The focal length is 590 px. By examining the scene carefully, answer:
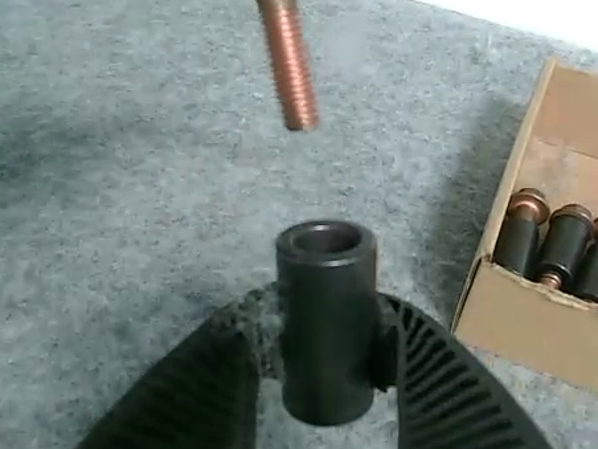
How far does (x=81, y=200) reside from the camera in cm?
27.5

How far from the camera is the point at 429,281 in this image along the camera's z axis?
0.254m

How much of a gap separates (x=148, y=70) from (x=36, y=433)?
0.742 feet

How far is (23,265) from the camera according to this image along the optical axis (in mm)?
247

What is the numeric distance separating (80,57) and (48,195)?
0.130 metres

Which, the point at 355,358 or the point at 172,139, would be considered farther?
the point at 172,139

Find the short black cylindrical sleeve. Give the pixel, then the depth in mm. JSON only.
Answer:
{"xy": [326, 268], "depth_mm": 101}

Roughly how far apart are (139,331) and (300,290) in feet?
0.461

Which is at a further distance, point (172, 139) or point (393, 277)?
point (172, 139)

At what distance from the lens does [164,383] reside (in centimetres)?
9.8

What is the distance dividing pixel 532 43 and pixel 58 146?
13.06 inches

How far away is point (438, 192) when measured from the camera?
11.75 inches

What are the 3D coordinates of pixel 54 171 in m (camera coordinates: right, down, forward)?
(-0.111, -0.025, 0.287)

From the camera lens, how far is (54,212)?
0.268 meters

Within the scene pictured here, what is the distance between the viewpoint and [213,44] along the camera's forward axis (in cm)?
39.6

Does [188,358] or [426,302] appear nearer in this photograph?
[188,358]

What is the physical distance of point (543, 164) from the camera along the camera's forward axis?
31.5 centimetres

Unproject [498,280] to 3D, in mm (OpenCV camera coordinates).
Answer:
(67, 19, 196)
